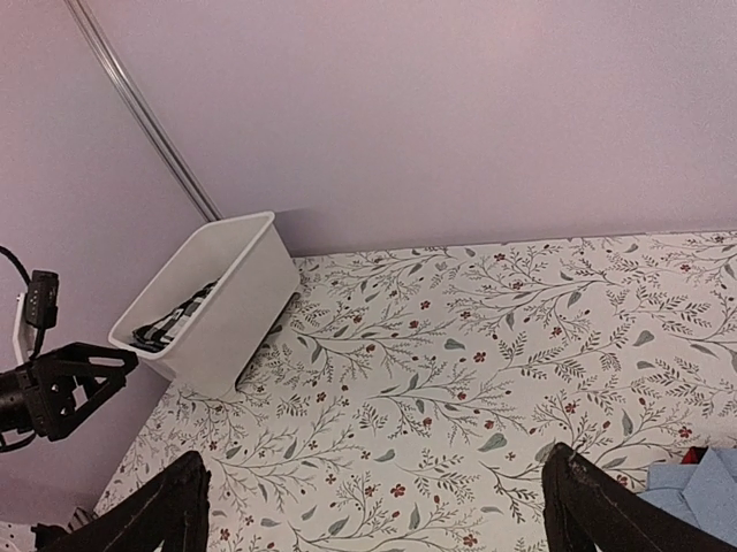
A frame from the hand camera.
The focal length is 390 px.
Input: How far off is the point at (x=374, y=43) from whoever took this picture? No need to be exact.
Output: approximately 0.49 m
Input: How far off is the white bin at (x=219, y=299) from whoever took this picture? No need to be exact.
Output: approximately 0.58 m
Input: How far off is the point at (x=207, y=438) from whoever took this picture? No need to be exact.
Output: approximately 0.58 m
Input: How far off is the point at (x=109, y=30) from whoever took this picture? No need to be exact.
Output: approximately 0.59 m
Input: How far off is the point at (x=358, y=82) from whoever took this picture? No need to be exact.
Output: approximately 0.55 m
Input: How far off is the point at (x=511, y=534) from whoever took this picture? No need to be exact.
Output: approximately 0.31 m
